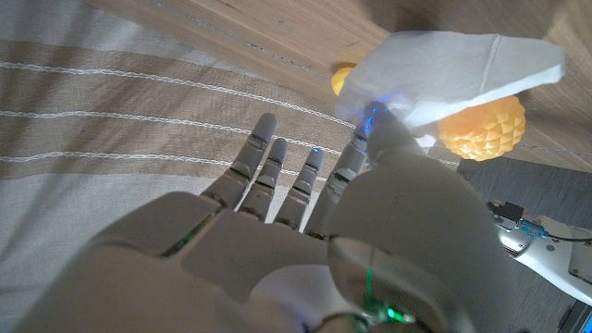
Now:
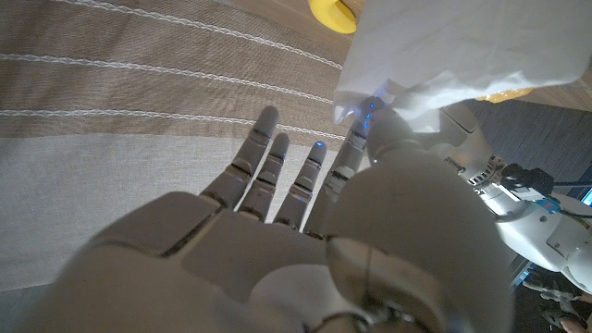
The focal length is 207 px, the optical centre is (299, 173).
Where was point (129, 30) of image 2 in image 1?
[189, 97]
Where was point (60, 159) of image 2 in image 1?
[115, 195]
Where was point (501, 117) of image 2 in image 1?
[514, 173]
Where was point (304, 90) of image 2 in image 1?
[322, 144]
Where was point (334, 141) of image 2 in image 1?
hidden
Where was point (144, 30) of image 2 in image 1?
[201, 98]
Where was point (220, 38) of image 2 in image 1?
[257, 103]
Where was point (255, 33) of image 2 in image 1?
[284, 100]
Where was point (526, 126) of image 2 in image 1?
[542, 183]
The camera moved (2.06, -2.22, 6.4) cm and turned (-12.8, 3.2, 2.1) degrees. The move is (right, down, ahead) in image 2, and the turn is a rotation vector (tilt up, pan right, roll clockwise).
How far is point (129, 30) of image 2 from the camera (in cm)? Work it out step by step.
Match in image 1: (189, 97)
Lens distortion: small, but non-square pixels can throw off triangulation
Depth by eye: about 46.9 cm
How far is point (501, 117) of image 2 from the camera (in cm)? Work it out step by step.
Match in image 1: (514, 173)
Lens distortion: small
Corrected for the turn = (514, 173) rotated by (12.8, -3.2, -2.1) degrees = (496, 120)
Parallax in x = 496 - 501 = -5 px, too small to triangulate
Depth by eye: about 164.2 cm
